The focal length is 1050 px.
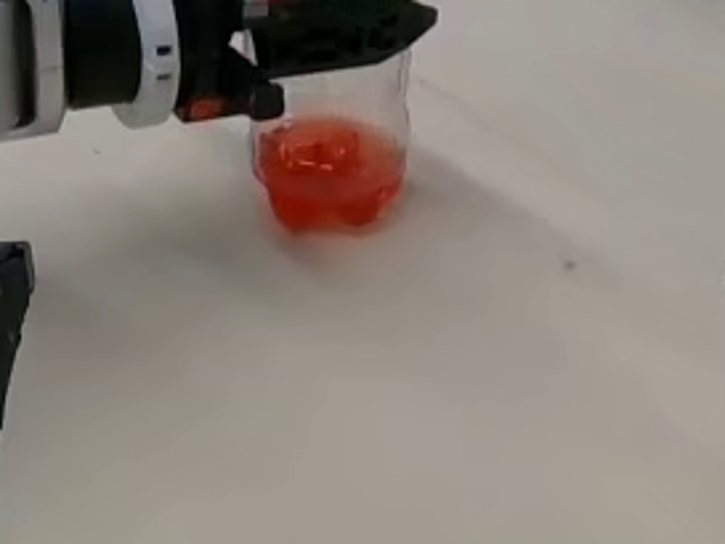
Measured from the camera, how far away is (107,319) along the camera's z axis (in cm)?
36.3

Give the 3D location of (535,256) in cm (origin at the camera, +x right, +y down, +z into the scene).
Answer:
(6.5, -0.6, 40.1)

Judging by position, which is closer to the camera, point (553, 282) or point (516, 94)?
point (553, 282)

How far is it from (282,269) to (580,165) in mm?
147

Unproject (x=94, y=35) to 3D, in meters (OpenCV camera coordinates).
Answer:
(-0.083, -0.073, 0.315)

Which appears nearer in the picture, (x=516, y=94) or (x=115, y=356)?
(x=115, y=356)

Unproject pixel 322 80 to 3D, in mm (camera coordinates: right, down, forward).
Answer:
(-14, -68, 371)

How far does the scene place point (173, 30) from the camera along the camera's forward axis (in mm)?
318

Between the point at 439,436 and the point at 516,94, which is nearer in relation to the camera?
the point at 439,436

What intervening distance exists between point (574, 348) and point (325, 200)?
0.106 m

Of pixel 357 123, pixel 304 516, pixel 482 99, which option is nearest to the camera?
pixel 304 516

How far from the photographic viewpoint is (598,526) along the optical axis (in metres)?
0.298

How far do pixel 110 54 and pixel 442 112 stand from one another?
209 mm

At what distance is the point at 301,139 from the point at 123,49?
0.288 feet

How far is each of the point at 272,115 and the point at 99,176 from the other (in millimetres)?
104

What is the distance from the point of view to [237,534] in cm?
28.9

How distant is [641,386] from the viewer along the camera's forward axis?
1.128ft

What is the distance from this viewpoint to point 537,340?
361 mm

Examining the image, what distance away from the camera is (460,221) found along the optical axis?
41.9 centimetres

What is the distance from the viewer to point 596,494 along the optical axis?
307 mm

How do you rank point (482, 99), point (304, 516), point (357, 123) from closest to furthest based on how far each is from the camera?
point (304, 516) → point (357, 123) → point (482, 99)

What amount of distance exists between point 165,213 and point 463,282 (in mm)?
122

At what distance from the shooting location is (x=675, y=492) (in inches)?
12.16
